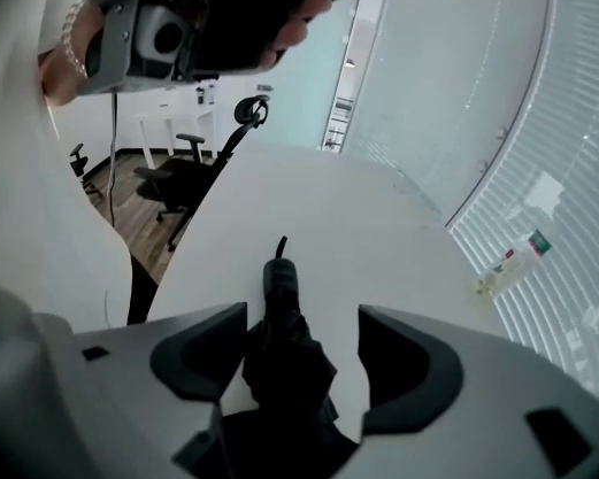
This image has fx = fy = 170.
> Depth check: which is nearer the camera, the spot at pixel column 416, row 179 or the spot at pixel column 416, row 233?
The spot at pixel column 416, row 233.
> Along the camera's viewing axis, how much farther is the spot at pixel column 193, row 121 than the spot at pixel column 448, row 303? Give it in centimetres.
79.9 cm.
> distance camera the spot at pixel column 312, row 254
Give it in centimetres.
26.9 cm.
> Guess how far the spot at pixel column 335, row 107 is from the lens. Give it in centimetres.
176.7 cm.
